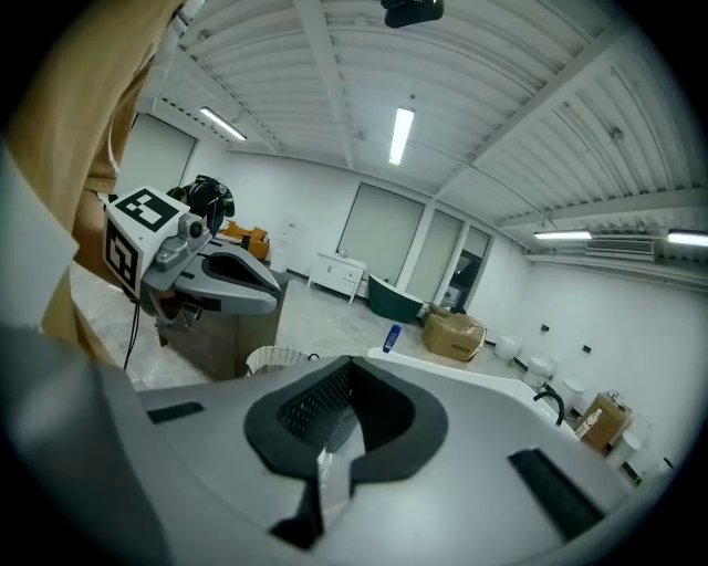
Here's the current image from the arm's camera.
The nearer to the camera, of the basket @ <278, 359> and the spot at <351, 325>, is the basket @ <278, 359>.
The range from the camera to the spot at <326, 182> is 11.9 ft.
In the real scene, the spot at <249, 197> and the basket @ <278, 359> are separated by 15.1 ft, point to point.
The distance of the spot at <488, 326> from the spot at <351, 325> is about 12.1 ft.
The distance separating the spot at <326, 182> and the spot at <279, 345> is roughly 11.8 ft.
